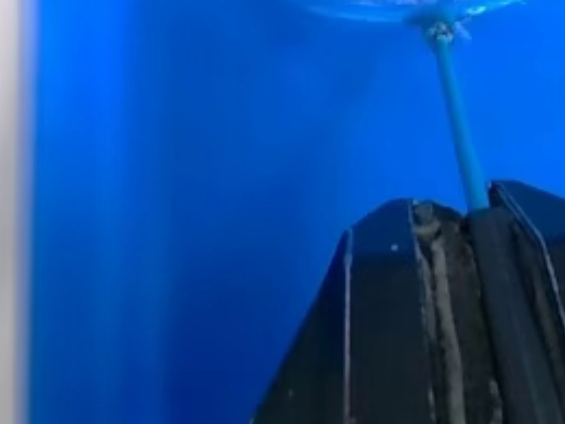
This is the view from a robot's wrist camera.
Looking through the camera, pixel x=550, y=277 is about 2.7in away.
Looking through the camera, pixel x=407, y=214 is about 3.2in away.
Depth-wise, of pixel x=448, y=11 and pixel x=563, y=240, the nearer is pixel x=563, y=240.
Pixel x=309, y=390 is at a depth of 2.6in.
The range from the camera to pixel x=509, y=307 is 2.6in.
